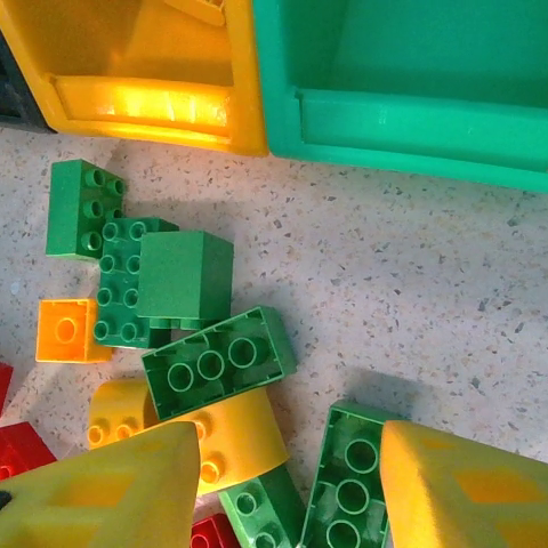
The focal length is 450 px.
If the upturned green brick at (348, 480) were nudged slightly to the right in the image, would the gap between it and the yellow curved brick at (241, 440) in the photo shrink?
Answer: no
If I poke the right side of the upturned green brick at (348, 480), as seen in the image, does it move closer to the yellow curved brick at (241, 440)?
Answer: yes
